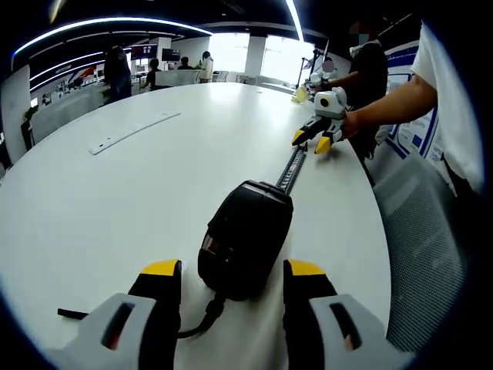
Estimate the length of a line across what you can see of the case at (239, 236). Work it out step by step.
Actual span: about 4.2 cm
Edge pixels: (208, 222), (278, 254)
Apparent span = sqrt((278 - 208)^2 + (254 - 222)^2) = 77 px
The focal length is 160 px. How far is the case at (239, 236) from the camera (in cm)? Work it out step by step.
Depth = focal length * actual span / apparent span = 160 * 4.2 / 77 = 8.7 cm
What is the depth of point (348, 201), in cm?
24.1
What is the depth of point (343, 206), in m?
0.229
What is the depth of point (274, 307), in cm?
11.2
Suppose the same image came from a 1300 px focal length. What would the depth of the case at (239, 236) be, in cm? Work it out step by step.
Depth = focal length * actual span / apparent span = 1300 * 4.2 / 77 = 70.9 cm
